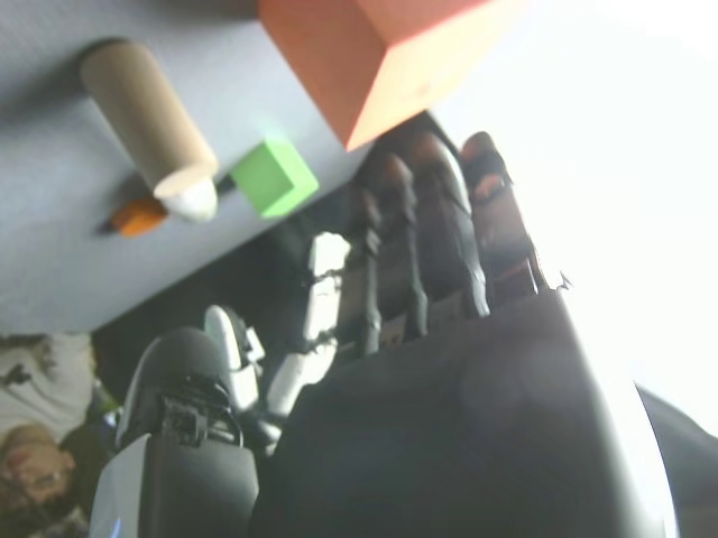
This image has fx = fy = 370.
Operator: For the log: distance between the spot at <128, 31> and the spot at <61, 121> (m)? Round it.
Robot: 0.07
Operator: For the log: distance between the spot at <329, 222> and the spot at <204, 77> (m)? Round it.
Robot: 0.59
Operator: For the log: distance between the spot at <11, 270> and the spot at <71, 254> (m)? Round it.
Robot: 0.05
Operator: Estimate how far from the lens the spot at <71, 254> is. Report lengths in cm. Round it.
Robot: 37
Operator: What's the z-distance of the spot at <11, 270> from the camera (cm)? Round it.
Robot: 32
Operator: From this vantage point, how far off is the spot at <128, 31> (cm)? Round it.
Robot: 19
